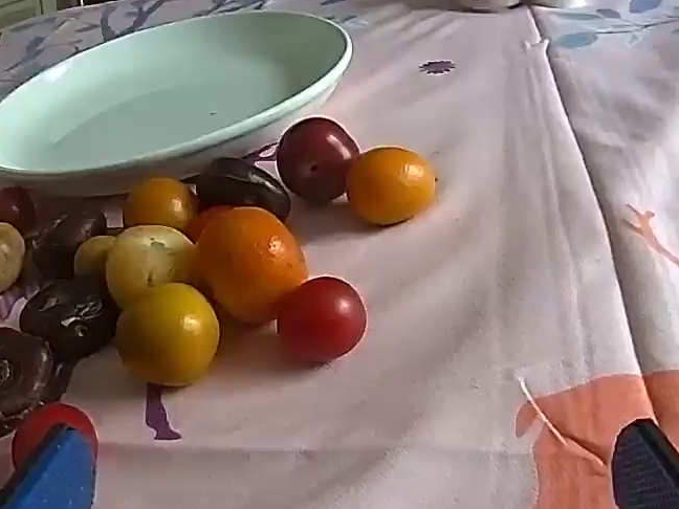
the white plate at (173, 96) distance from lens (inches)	17.2
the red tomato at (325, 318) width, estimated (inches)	1.3
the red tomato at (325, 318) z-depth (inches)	8.7
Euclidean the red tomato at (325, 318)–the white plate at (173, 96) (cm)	27.9
